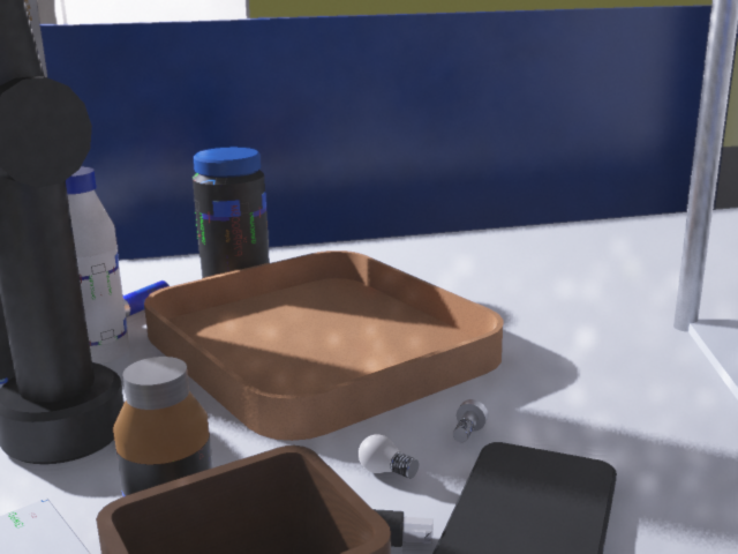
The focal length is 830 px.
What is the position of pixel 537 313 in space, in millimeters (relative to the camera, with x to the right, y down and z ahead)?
(142, 30, 695)

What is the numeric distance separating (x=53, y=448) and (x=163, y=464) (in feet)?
0.422

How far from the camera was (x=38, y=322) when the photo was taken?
0.474 meters

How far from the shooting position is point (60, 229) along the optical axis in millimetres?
468

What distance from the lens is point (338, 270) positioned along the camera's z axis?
770mm

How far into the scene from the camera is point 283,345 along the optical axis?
25.03 inches

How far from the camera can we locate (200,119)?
3.118ft

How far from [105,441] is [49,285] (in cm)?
10.3

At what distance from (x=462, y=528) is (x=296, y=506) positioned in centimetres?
10.0

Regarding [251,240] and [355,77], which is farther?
[355,77]

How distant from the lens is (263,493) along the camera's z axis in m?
0.352

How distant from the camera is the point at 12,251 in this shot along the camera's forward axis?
459 millimetres

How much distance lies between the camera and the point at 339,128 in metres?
0.990

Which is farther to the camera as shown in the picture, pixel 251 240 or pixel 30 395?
pixel 251 240

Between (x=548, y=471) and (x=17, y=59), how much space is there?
360mm

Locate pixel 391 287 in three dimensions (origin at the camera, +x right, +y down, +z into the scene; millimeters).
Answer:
(20, 10, 724)

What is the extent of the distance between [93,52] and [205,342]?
0.428m

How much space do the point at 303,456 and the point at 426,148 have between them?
28.33 inches

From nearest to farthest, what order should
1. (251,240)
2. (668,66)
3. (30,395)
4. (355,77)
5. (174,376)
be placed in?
(174,376) < (30,395) < (251,240) < (355,77) < (668,66)

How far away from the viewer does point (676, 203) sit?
112.8 centimetres

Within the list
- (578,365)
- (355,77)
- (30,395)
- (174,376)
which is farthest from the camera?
(355,77)

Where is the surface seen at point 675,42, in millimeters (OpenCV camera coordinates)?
(387, -297, 1048)

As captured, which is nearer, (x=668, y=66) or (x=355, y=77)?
(x=355, y=77)
